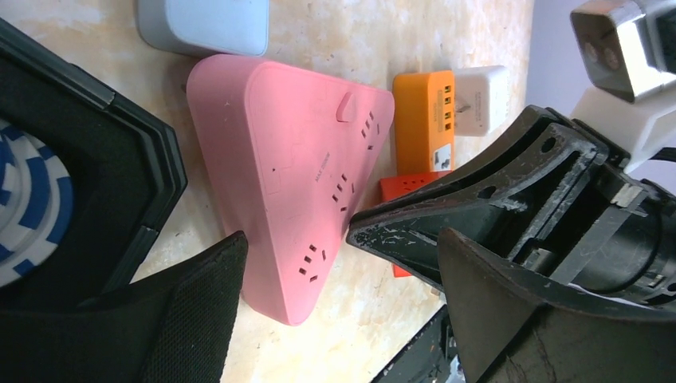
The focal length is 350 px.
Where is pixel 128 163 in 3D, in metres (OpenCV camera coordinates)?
(-0.054, -0.007, 0.087)

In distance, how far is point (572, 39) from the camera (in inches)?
23.91

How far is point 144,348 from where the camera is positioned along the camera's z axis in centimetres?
6.8

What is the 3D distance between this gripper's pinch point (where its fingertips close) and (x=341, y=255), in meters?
0.110

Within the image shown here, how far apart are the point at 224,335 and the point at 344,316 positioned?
0.165 m

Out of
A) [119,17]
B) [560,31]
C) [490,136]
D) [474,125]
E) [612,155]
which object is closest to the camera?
[119,17]

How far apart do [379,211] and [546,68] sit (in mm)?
619

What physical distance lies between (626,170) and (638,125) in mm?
19

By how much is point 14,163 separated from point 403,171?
0.255 metres

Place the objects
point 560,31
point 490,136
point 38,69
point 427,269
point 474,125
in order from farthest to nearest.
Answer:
1. point 560,31
2. point 490,136
3. point 474,125
4. point 427,269
5. point 38,69

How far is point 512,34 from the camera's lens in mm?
517

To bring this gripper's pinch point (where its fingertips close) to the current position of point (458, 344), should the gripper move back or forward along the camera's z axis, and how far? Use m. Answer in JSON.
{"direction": "back", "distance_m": 0.028}

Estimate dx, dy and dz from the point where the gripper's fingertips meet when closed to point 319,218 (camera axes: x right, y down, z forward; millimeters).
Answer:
(-12, -6, 27)

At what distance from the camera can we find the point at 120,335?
0.060 metres

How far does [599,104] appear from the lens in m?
0.170

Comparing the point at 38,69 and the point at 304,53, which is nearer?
the point at 38,69

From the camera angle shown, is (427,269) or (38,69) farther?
(427,269)

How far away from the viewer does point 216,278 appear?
0.355ft

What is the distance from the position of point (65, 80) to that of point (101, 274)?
4.6 cm

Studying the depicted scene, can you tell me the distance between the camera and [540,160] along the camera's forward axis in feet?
0.491

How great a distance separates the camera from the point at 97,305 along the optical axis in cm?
6.8

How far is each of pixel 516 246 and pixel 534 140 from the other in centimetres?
5.6

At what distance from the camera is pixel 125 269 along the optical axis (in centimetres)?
8.9

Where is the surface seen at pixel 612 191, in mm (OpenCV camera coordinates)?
(107, 0, 135)

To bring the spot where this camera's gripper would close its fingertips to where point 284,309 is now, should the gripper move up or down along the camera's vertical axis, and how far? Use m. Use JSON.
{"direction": "down", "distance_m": 0.038}

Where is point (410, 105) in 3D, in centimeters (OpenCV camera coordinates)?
(5.2, -6.8, 27.2)

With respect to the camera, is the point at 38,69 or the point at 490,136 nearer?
the point at 38,69
